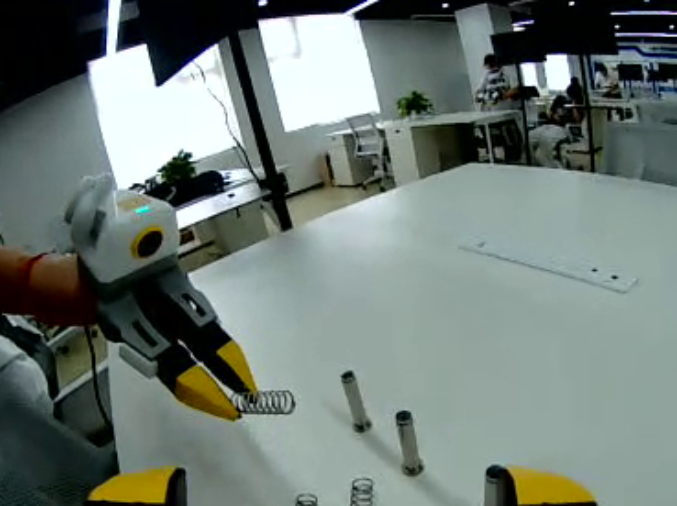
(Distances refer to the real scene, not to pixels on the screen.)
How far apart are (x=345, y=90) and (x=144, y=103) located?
275.7 centimetres

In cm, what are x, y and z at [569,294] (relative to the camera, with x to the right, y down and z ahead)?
(28.2, 4.4, 41.2)

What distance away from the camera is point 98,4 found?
2.640 metres

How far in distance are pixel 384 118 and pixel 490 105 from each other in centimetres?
198.1

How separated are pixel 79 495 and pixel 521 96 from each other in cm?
407.9

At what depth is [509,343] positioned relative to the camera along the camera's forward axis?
0.362 meters

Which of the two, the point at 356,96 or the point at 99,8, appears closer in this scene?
the point at 99,8

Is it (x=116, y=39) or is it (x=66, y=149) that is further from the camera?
(x=66, y=149)

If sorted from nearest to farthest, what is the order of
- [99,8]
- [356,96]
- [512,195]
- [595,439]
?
[595,439] → [512,195] → [99,8] → [356,96]

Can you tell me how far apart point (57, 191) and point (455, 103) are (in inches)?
239.74

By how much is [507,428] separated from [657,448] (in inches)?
5.15

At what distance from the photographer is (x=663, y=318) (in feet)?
1.035

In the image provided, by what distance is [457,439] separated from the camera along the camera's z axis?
27.0cm

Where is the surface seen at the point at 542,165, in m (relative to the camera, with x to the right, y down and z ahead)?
(2.212, -1.005, 3.771)

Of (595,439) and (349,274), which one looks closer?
(595,439)

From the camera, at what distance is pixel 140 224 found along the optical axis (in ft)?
0.783

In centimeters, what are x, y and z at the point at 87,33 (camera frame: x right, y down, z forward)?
(-271.9, -249.1, 308.2)

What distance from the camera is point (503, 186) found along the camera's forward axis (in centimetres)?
91.4

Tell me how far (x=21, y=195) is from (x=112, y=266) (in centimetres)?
475.3

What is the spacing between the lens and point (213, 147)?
4.425m

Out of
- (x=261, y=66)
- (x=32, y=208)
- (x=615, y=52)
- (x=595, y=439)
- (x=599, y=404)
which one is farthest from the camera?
(x=261, y=66)

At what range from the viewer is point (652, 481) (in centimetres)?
16.7

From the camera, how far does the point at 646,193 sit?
26.69 inches
